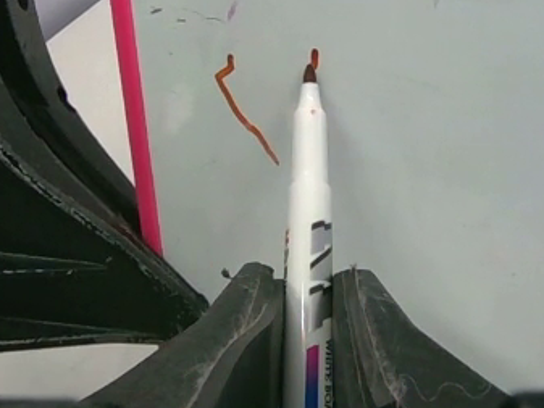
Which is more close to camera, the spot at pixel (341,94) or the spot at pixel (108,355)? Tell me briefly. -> The spot at pixel (341,94), I think.
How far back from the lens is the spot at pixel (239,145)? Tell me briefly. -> About 0.190 meters.
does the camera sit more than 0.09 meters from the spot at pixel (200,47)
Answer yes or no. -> Yes
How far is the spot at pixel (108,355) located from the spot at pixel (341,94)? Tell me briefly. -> roughly 0.279 meters
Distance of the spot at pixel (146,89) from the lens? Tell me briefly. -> Roughly 0.191 meters.
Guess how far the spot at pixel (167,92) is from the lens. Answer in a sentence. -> The spot at pixel (167,92) sits about 0.189 meters away.
